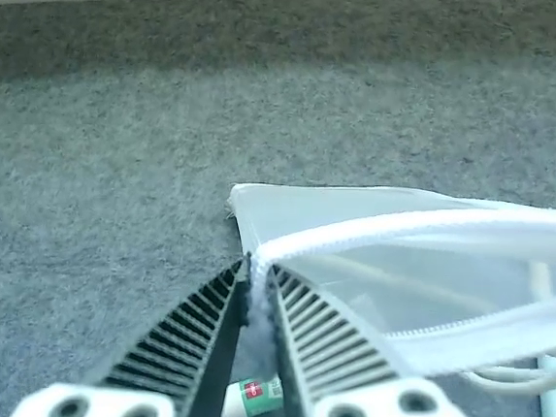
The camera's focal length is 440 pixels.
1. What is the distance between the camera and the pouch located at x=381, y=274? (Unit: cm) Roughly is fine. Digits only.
28
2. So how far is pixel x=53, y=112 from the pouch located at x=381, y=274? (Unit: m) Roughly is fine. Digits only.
0.30
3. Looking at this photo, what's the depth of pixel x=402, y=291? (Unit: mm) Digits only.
278
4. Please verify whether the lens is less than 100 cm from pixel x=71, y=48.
yes
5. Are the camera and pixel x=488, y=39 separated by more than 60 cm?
no
